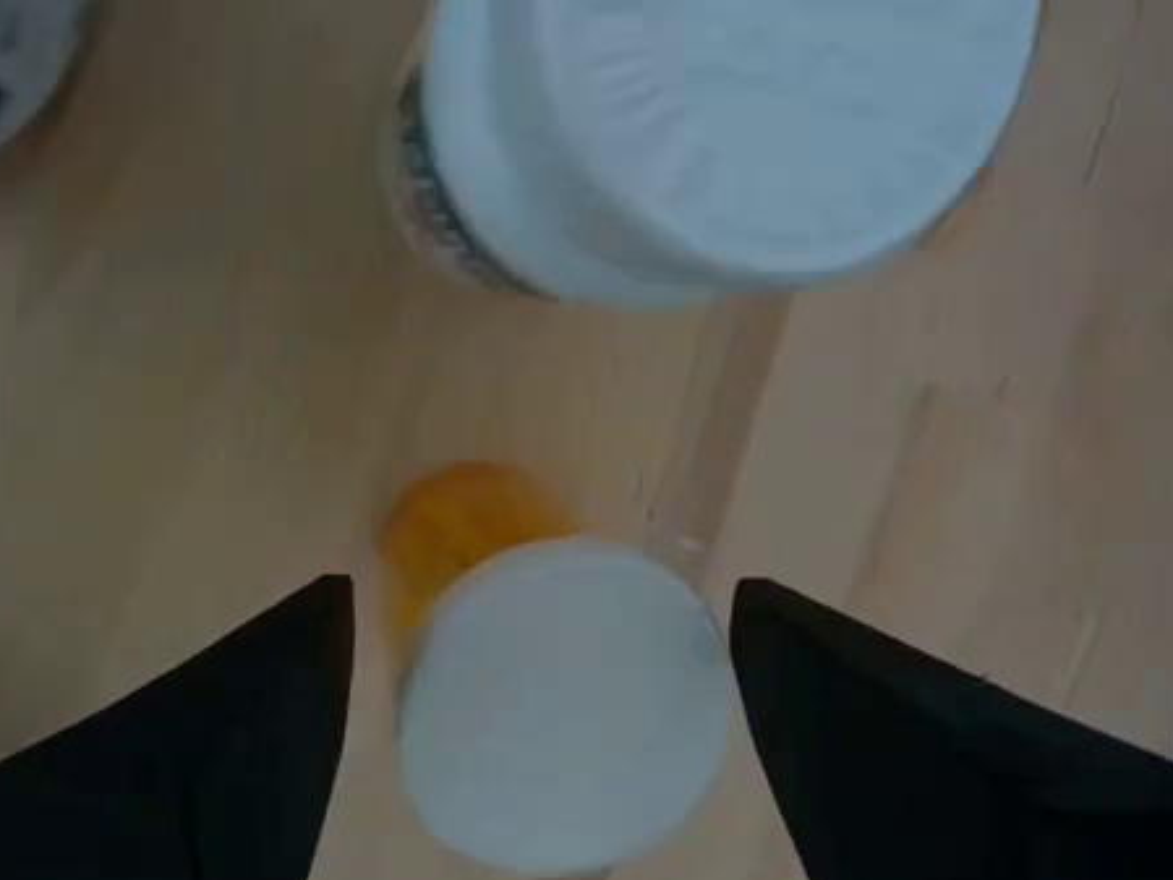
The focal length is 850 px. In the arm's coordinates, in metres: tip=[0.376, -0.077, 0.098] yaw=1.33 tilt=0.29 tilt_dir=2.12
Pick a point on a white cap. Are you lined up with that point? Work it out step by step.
White cap: at (562, 703)
Going straight down, the gripper lands at: (559, 625)
Offset right in the picture ~ -0.001 m
Offset up in the picture ~ -0.008 m
Picture right, in the arm's axes = (cos(yaw), sin(yaw)) = (cos(1.33), sin(1.33)) = (0.238, 0.971)
Picture up, in the arm's axes = (-sin(yaw), cos(yaw)) = (-0.971, 0.238)
Move = offset right * picture right + offset up * picture up = -0.001 * (0.238, 0.971) + (-0.008) * (-0.971, 0.238) = (0.008, -0.003) m
New position = tip + move = (0.376, -0.077) + (0.008, -0.003) = (0.384, -0.080) m
Length of the move = sqrt(0.008**2 + (-0.003)**2) = 0.009 m
Lined up (within 0.02 m)? 0.009 < 0.02, so yes
